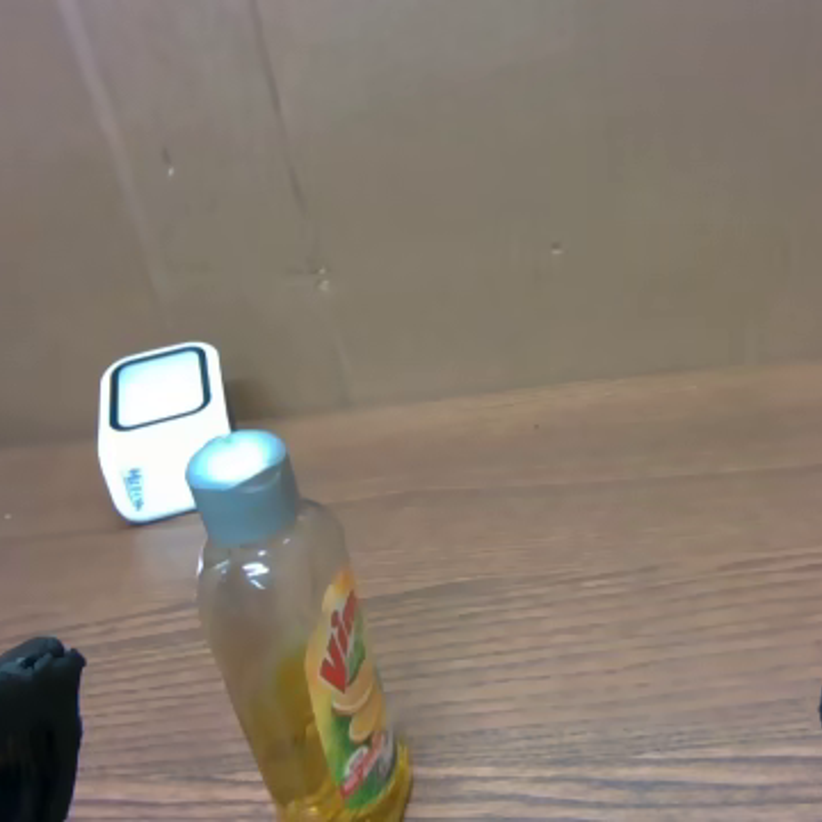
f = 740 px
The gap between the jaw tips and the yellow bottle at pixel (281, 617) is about 15 centimetres.
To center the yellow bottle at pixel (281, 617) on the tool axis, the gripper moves 6 centimetres left and 8 centimetres down.
